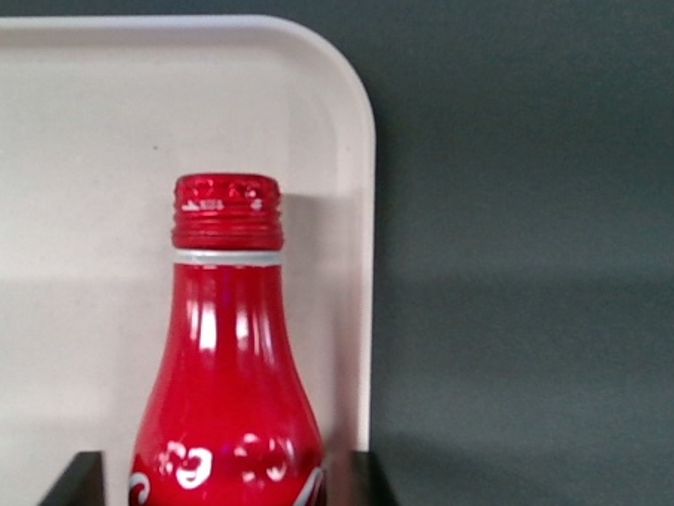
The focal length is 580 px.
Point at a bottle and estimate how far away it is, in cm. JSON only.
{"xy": [226, 481], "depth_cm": 12.9}
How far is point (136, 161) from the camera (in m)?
0.176
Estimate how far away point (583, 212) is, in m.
0.174
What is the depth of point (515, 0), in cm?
17.2
